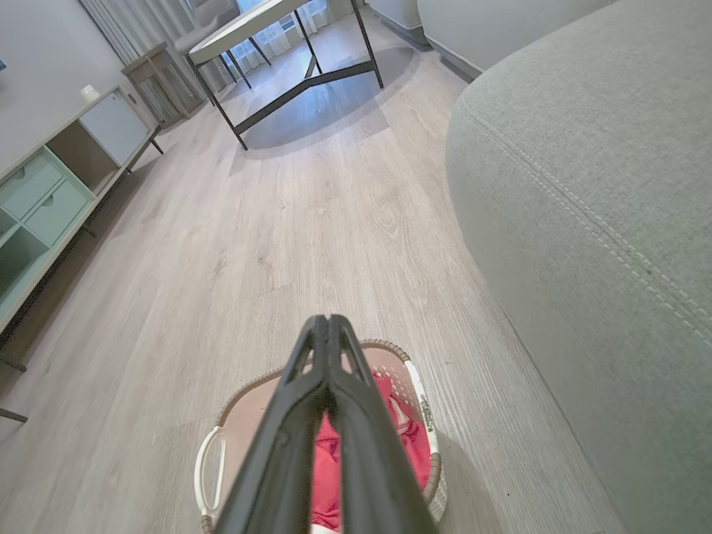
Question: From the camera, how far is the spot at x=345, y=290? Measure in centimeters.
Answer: Approx. 81.0 centimeters.

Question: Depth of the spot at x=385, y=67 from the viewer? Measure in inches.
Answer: Approx. 68.8 inches.

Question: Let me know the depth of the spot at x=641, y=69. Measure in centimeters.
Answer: Approx. 32.6 centimeters.

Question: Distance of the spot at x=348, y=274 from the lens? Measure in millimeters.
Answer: Approx. 841 millimeters.

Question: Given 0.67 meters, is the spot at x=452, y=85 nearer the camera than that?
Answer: No.

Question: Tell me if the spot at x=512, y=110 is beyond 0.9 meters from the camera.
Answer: No.

